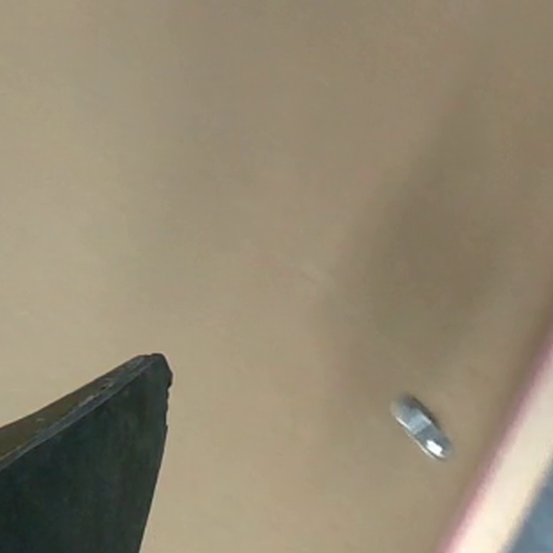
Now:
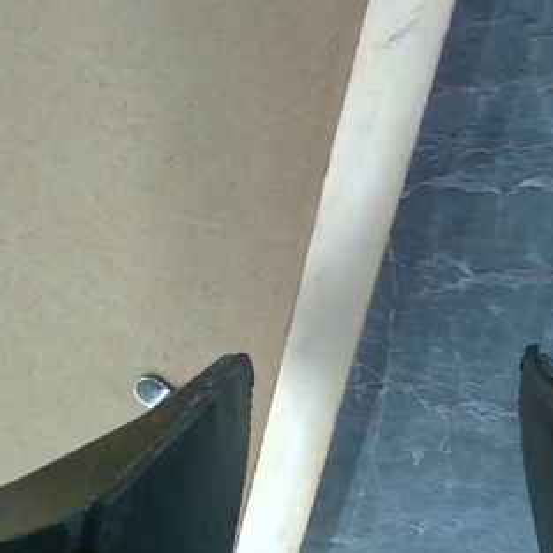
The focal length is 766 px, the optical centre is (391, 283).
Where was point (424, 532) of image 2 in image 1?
out of view
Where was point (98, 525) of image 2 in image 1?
on the gripper
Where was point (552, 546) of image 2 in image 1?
on the gripper
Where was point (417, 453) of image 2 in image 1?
out of view
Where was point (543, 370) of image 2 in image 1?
on the gripper
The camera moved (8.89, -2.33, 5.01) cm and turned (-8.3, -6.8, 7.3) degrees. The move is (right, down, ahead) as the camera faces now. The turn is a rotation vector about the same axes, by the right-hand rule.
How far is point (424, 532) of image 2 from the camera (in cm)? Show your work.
Same point in image 1: out of view, so can't triangulate
Estimated depth ~ 20.2 cm
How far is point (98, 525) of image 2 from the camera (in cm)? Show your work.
Same point in image 1: it moves with the camera, so can't triangulate
Estimated depth ~ 7.1 cm
